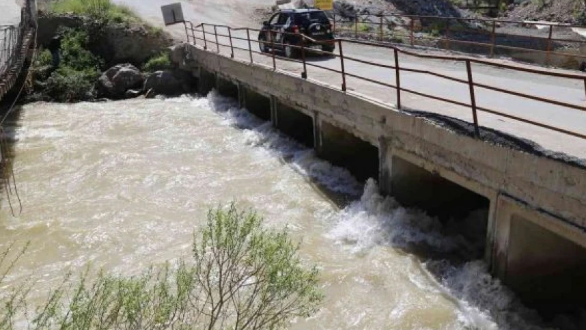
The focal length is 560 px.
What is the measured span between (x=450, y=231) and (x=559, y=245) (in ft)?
7.74

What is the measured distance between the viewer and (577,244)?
7.08m

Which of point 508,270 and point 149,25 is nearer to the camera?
point 508,270

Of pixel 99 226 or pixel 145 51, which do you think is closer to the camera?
pixel 99 226

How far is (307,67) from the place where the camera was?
15.8 meters

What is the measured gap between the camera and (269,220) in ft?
32.4

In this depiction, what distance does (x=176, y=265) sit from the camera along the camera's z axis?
27.5 ft

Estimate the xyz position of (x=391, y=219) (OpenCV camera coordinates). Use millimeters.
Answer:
(1628, 906, 9253)

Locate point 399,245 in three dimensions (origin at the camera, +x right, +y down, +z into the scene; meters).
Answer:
(1.65, 1.25, 8.66)

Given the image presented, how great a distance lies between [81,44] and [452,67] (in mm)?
16712

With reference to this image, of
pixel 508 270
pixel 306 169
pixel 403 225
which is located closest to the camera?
pixel 508 270

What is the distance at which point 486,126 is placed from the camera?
7.69 meters

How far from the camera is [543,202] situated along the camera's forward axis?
6229 mm

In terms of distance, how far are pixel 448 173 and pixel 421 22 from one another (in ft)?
96.8

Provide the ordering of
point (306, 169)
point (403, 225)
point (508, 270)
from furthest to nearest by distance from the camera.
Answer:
1. point (306, 169)
2. point (403, 225)
3. point (508, 270)

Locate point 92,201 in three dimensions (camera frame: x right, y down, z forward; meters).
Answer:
(-3.98, 0.72, 11.18)

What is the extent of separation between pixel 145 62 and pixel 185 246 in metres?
17.3

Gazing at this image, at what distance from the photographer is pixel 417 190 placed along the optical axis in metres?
9.68

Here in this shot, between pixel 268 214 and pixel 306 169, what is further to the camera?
pixel 306 169

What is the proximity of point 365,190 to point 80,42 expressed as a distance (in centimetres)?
1853

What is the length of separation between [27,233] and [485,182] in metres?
7.67

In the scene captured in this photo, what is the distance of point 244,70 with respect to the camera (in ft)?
55.2

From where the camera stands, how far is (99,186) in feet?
39.4
